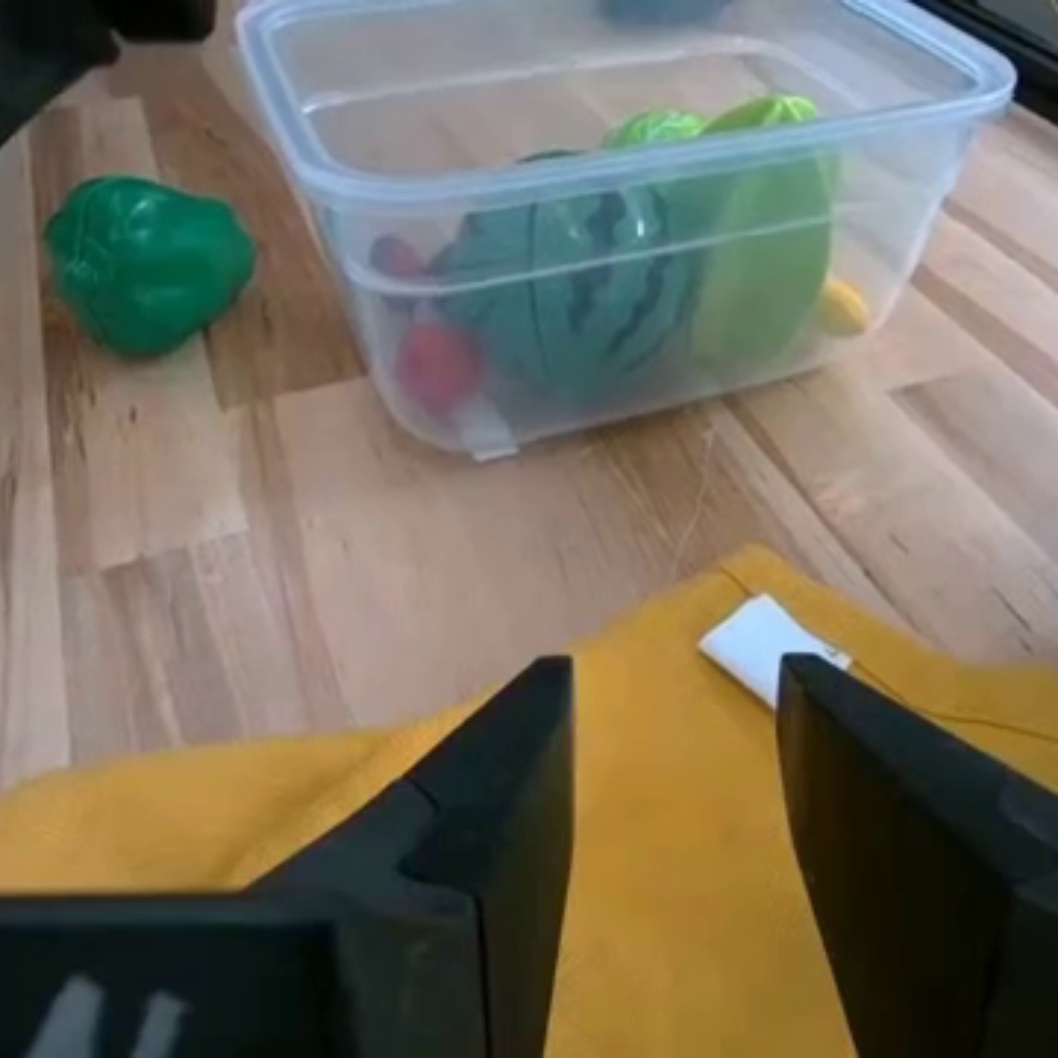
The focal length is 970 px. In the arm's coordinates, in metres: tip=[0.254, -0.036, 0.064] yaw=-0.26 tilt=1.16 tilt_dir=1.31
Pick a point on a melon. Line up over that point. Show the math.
Melon: at (577, 289)
Spot straight below the gripper: (650, 963)
Offset right in the image ≈ -0.014 m
Offset up in the image ≈ 0.133 m
Image right, in the arm's axes = (cos(yaw), sin(yaw)) = (cos(-0.26), sin(-0.26)) = (0.966, -0.257)
Image up, in the arm's axes = (-sin(yaw), cos(yaw)) = (0.257, 0.966)
Move = offset right * image right + offset up * image up = -0.014 * (0.966, -0.257) + 0.133 * (0.257, 0.966) = (0.021, 0.132) m
New position = tip + move = (0.254, -0.036) + (0.021, 0.132) = (0.275, 0.096) m
Length of the move = sqrt(0.021^2 + 0.132^2) = 0.134 m
Lined up before moving (within 0.02 m)? 0.134 >= 0.02, so no
